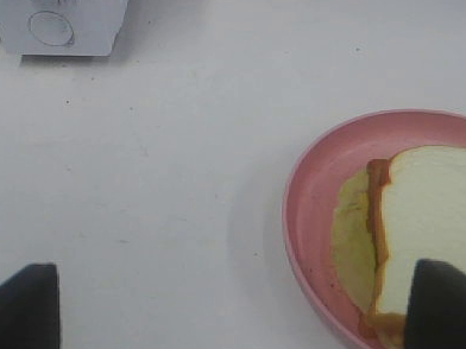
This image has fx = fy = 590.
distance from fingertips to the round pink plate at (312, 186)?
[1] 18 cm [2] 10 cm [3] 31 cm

[3] 31 cm

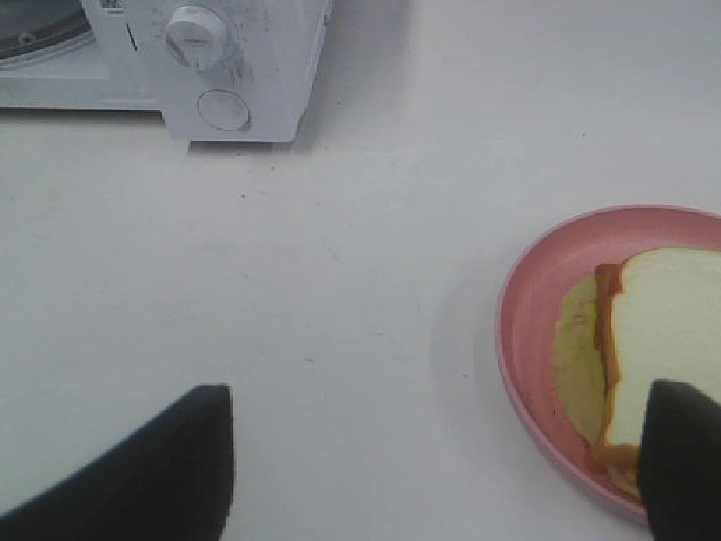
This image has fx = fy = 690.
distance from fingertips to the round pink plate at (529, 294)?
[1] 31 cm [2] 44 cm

[1] 31 cm

